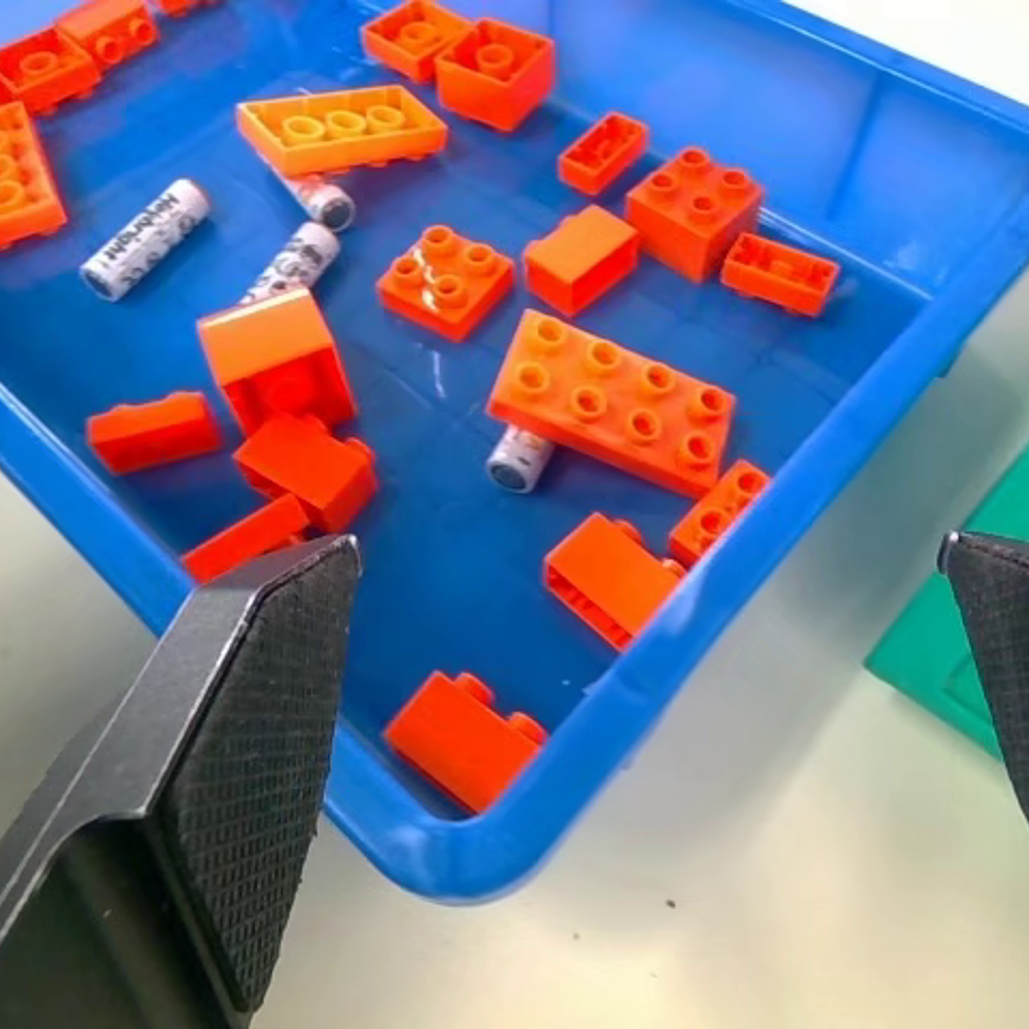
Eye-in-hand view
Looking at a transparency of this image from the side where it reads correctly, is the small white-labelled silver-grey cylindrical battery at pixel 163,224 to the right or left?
left

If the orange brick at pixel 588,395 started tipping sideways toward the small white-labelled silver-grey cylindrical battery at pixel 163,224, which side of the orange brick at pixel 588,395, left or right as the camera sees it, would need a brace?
left

